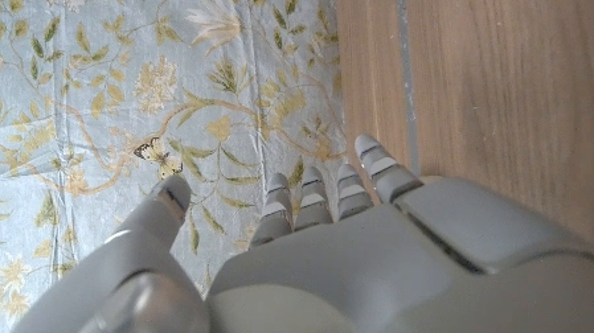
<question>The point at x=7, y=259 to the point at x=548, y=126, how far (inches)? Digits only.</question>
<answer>27.5</answer>
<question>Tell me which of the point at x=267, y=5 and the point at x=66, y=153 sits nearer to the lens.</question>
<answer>point at x=66, y=153</answer>
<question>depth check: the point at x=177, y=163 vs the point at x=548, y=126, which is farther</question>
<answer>point at x=177, y=163</answer>
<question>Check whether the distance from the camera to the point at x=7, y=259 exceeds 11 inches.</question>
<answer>Yep.</answer>
